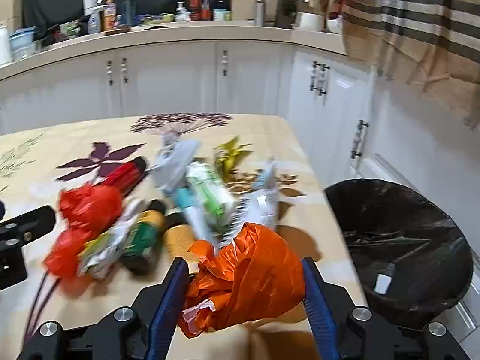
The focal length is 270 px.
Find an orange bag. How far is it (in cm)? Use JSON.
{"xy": [254, 280], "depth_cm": 9.6}
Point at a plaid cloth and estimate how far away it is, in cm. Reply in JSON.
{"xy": [430, 18], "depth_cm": 29.8}
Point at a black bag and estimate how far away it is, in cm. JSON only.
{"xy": [396, 235], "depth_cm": 42.0}
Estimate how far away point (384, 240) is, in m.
0.43
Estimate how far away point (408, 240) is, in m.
0.40
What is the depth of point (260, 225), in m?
0.11
